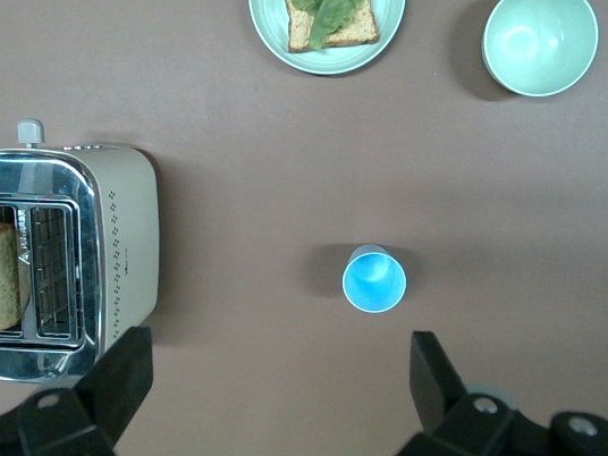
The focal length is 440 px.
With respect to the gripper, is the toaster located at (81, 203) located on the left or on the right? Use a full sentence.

From the hand's current position, the toaster located at (81, 203) is to the left.

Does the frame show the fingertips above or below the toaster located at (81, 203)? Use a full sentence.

In the frame, the fingertips are below the toaster located at (81, 203).

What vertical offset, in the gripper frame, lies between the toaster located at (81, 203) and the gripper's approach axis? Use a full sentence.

Seen from the wrist camera, the toaster located at (81, 203) sits off the gripper axis vertically, at 22 millimeters up.

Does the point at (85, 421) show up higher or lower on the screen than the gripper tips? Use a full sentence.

The point at (85, 421) is lower in the photo.

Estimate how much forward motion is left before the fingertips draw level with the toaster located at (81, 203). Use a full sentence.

Depth-wise, along the approach, the toaster located at (81, 203) lies in front of the fingers by 285 millimeters.

